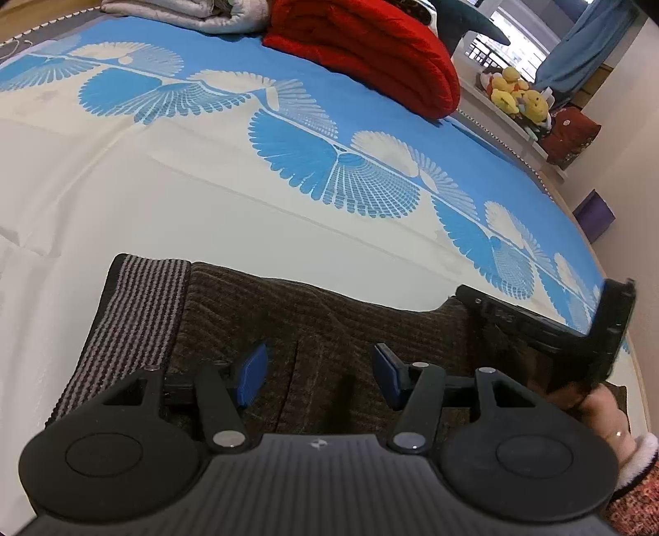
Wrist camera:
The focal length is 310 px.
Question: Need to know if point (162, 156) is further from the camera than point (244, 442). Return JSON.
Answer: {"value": true}

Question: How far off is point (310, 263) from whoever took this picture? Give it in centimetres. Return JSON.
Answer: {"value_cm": 27.3}

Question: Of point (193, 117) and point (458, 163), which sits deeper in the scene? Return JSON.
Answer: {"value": "point (458, 163)"}

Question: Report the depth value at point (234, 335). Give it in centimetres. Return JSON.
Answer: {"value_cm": 15.4}

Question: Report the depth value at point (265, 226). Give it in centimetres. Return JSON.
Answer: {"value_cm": 27.5}

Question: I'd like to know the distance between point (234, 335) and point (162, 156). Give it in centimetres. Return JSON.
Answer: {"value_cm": 22.1}

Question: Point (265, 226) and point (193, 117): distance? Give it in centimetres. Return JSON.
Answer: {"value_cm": 19.2}

